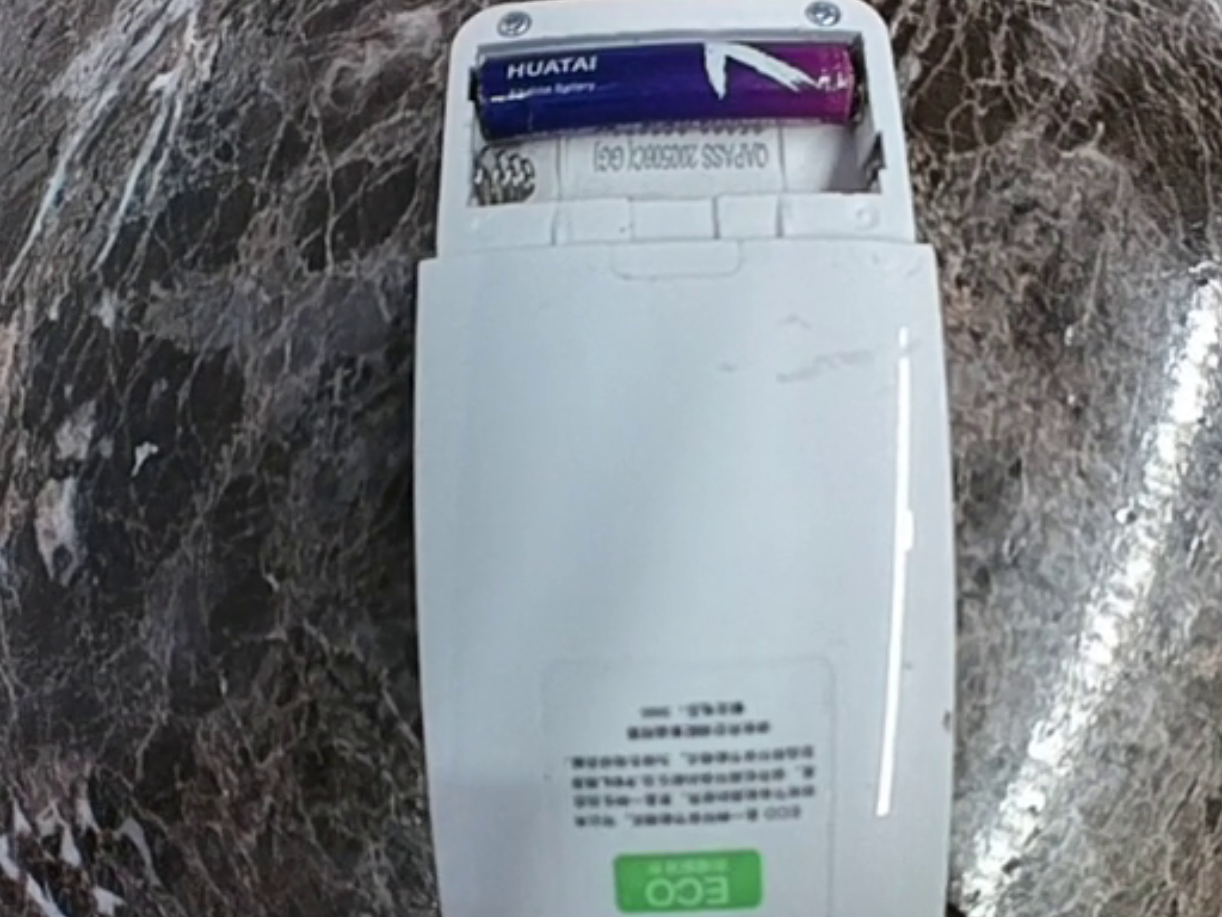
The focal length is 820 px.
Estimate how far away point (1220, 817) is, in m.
0.091
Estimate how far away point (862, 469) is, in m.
0.078
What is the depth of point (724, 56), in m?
0.081
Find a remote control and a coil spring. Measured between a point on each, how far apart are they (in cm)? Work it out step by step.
Remote control: at (676, 617), depth: about 7.8 cm
Coil spring: at (504, 175), depth: about 8.4 cm
Gap across the image: about 5.1 cm
Depth gap = 8.4 - 7.8 = 0.6 cm
Straight-line distance = sqrt(gap across the image^2 + depth gap^2) = sqrt(5.1^2 + 0.6^2) = 5.1 cm
